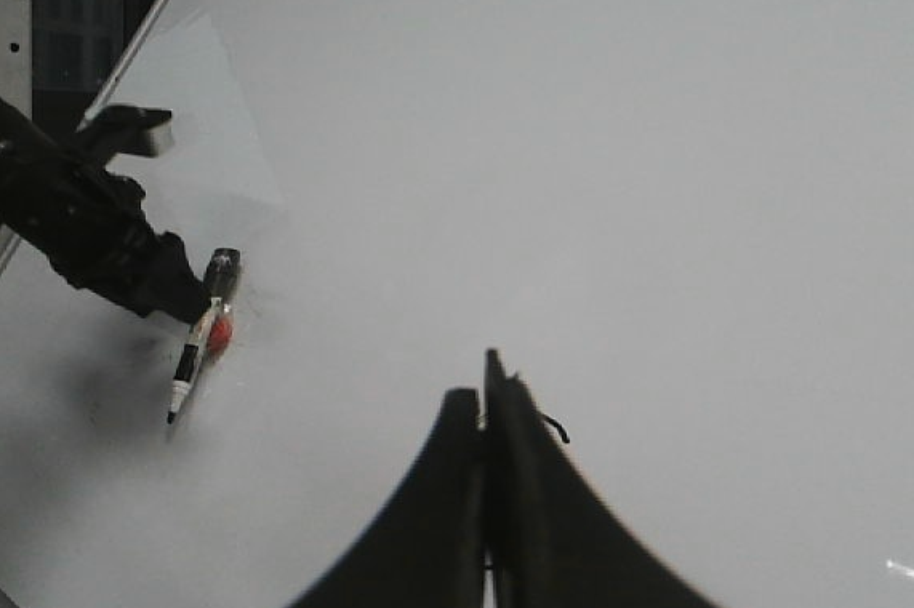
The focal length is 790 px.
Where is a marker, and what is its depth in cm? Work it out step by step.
Pixel: (221, 272)
Edges: (184, 404), (230, 249)
Apparent size = sqrt((230 - 184)**2 + (404 - 249)**2) = 162 px
Physical size ~ 12.5 cm
Distance from the camera = focal length * physical size / apparent size = 790 * 12.5 / 162 = 61.0 cm
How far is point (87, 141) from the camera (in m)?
0.504
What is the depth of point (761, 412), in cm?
40.8
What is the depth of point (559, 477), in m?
0.085
